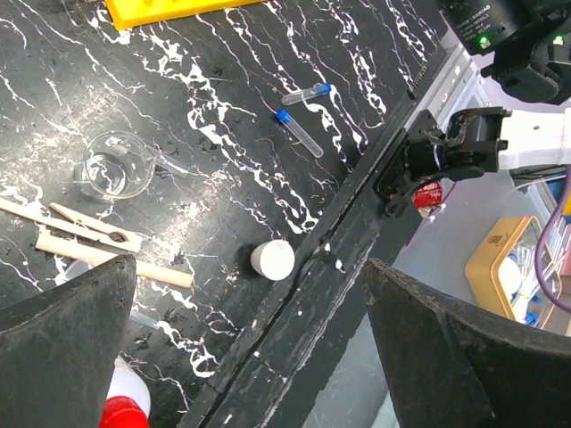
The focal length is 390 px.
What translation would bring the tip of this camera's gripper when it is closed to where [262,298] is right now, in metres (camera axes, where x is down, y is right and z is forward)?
(0.083, -0.013, 0.317)

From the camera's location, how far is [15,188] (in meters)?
0.319

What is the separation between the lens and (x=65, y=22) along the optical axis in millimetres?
353

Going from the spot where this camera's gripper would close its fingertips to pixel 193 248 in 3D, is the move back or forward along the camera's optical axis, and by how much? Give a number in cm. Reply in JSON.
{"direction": "forward", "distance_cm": 26.7}

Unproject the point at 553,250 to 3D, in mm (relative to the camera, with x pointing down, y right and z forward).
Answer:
(80, 588, 891)

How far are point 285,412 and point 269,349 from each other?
0.269 ft

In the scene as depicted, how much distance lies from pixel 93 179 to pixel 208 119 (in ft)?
0.479

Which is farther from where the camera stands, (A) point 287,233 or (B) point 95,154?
(A) point 287,233

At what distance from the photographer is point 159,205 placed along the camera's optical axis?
39.7cm

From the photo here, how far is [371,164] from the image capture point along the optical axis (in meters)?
0.596

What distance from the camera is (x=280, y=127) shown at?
0.498m

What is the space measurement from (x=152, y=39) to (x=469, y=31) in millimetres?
308

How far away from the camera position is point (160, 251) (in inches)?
15.51

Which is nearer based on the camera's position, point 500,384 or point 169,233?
point 500,384

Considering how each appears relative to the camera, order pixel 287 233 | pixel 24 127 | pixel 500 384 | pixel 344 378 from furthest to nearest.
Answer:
1. pixel 344 378
2. pixel 287 233
3. pixel 24 127
4. pixel 500 384

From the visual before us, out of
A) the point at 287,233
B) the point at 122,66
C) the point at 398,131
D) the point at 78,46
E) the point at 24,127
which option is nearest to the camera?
the point at 24,127

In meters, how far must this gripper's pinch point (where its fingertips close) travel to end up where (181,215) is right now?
0.280

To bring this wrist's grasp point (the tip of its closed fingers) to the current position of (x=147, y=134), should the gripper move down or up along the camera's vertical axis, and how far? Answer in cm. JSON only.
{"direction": "up", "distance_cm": 10.3}

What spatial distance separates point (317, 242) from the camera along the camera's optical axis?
530 millimetres

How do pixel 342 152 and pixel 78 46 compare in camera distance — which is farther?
pixel 342 152

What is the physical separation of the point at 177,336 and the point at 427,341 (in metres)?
0.350

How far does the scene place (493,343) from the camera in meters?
0.073

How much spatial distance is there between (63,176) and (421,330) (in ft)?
1.144

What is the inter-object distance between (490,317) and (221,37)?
45.0cm

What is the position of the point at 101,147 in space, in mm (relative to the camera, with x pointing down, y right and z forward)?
(-65, -181, 365)

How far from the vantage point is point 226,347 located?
43.2 cm

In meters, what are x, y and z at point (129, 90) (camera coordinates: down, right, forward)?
(-0.127, -0.160, 0.386)
